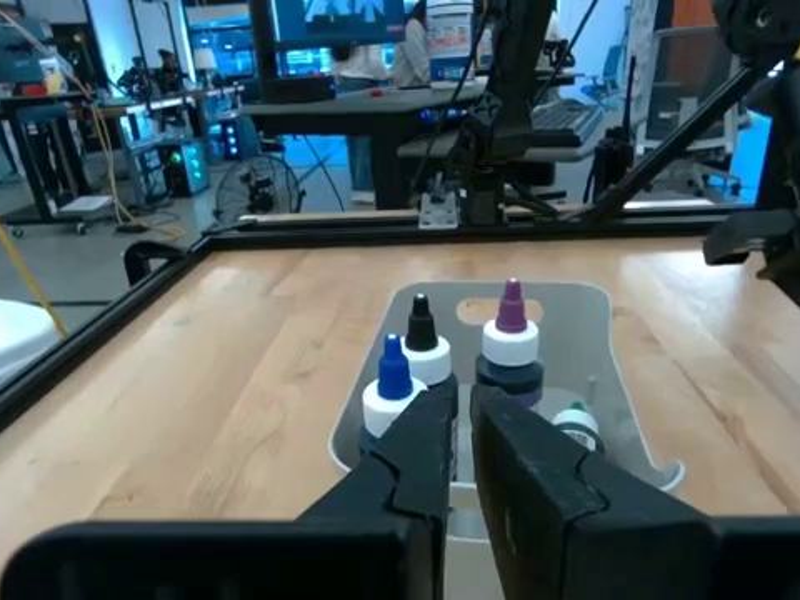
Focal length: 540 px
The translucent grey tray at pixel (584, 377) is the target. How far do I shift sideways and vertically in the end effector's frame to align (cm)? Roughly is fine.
Move the gripper 11 cm to the right and 11 cm down.
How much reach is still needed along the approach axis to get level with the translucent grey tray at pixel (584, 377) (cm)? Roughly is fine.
Close to 23 cm.
